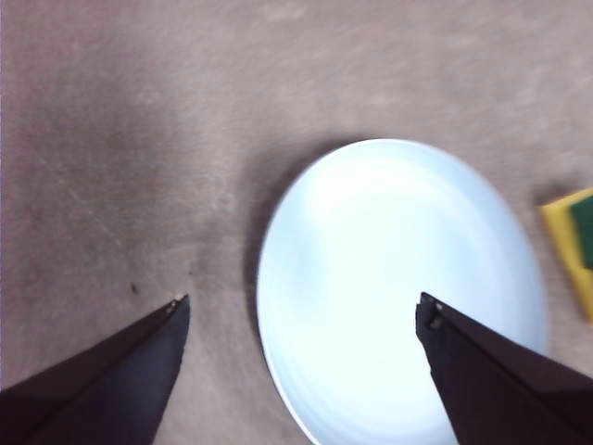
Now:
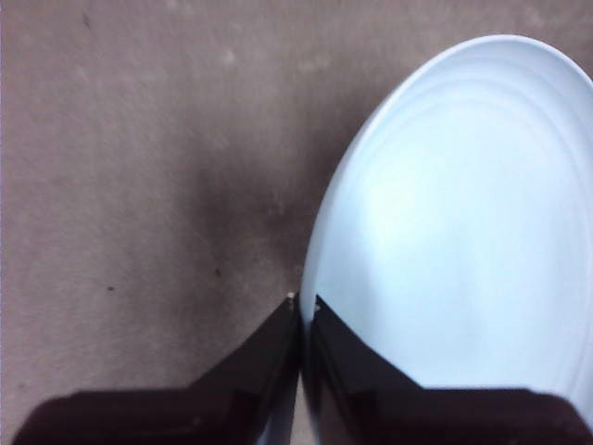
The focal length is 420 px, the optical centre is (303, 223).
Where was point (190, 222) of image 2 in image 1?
[95, 211]
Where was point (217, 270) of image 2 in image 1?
[133, 285]
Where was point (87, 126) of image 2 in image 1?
out of view
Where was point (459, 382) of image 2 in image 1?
out of view
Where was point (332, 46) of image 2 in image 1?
out of view
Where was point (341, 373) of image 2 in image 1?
on the gripper
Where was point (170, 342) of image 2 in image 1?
hidden
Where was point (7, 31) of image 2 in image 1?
out of view
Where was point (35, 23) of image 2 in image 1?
out of view
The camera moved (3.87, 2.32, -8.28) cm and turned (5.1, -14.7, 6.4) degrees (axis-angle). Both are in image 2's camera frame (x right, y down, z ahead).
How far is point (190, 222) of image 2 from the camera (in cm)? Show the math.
Same point in image 1: (95, 211)
Lens distortion: small
Corrected for the turn = (95, 211) rotated by (-5.1, 14.7, -6.4) degrees = (218, 264)
Shift in y = 264 - 222 = 42 px
Pixels from centre = 264 - 223 = 41 px
Depth = (focal length · move down - pixels from centre · move ahead) / shift = (420 · 2.32 - 41 · (-8.28)) / 42 = (974.4 - (-339.48)) / 42 = 1313.88 / 42 = 31.3 cm
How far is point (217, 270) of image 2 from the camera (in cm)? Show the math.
Same point in image 1: (133, 285)
Lens distortion: small
Corrected for the turn = (133, 285) rotated by (-5.1, 14.7, -6.4) degrees = (256, 331)
Shift in y = 331 - 270 = 61 px
Pixels from centre = 331 - 223 = 108 px
Depth = (focal length · move down - pixels from centre · move ahead) / shift = (420 · 2.32 - 108 · (-8.28)) / 61 = (974.4 - (-894.24)) / 61 = 1868.64 / 61 = 30.6 cm
